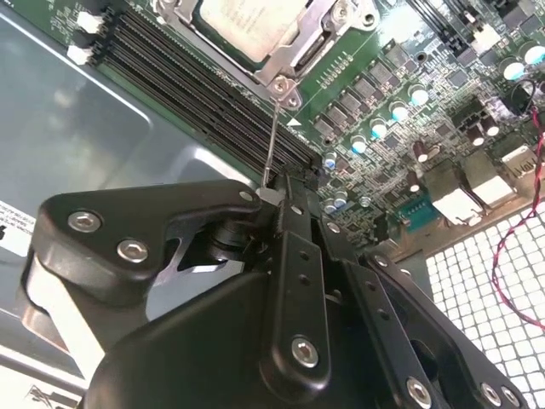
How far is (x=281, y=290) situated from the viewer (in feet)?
0.246

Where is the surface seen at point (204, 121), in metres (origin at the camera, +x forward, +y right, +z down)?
(0.209, -0.041, -0.050)

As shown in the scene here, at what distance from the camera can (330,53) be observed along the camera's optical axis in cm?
17.1

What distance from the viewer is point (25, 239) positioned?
272mm

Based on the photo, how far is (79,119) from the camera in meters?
0.207

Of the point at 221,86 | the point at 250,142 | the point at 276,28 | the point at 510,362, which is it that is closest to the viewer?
the point at 510,362

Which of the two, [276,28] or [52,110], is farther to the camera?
[52,110]

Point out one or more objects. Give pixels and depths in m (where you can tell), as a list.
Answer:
- cpu cover (308,44): 0.165 m
- thin wire locking lever (272,141)

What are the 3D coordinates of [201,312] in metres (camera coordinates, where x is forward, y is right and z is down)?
(0.067, -0.014, 0.022)

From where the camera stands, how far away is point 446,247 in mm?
196

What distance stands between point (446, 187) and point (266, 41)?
12.3 cm

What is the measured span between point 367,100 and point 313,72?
0.033 metres

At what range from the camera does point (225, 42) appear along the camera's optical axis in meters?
0.171

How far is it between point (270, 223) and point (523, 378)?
0.117m

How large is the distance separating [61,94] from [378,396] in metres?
0.223

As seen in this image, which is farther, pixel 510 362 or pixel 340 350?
pixel 510 362

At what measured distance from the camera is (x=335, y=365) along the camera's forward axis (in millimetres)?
70

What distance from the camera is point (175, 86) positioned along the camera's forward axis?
0.196 metres
